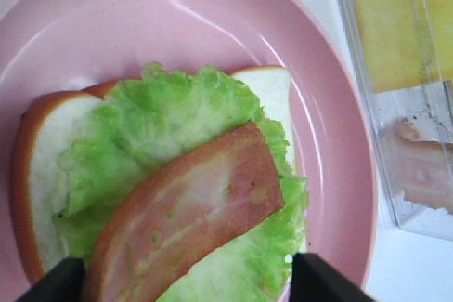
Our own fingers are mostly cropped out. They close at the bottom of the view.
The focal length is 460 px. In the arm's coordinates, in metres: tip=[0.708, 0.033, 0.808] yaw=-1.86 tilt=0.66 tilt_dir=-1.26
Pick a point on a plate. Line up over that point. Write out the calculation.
Plate: pixel (81, 25)
Spot straight below the gripper: (156, 275)
Error right in the image ≈ -0.002 m
Error up in the image ≈ 0.086 m
Image right, in the arm's axes = (cos(yaw), sin(yaw)) = (cos(-1.86), sin(-1.86)) = (-0.285, -0.958)
Image up, in the arm's axes = (-sin(yaw), cos(yaw)) = (0.958, -0.285)
Move = error right × image right + error up × image up = -0.002 × (-0.285, -0.958) + 0.086 × (0.958, -0.285) = (0.083, -0.023) m
New position = tip + move = (0.708, 0.033) + (0.083, -0.023) = (0.791, 0.010) m
Length of the move = √(0.083² + (-0.023)²) = 0.086 m
Already lined up (within 0.02 m)? 0.086 ≥ 0.02, so no
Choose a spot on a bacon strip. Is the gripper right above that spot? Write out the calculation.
Bacon strip: pixel (430, 183)
Spot straight below the gripper: (156, 275)
Error right in the image ≈ 0.208 m
Error up in the image ≈ 0.023 m
Image right, in the arm's axes = (cos(yaw), sin(yaw)) = (cos(-1.86), sin(-1.86)) = (-0.285, -0.958)
Image up, in the arm's axes = (-sin(yaw), cos(yaw)) = (0.958, -0.285)
Move = error right × image right + error up × image up = 0.208 × (-0.285, -0.958) + 0.023 × (0.958, -0.285) = (-0.037, -0.206) m
New position = tip + move = (0.708, 0.033) + (-0.037, -0.206) = (0.671, -0.173) m
Length of the move = √((-0.037)² + (-0.206)²) = 0.209 m
Lined up (within 0.02 m)? 0.209 ≥ 0.02, so no
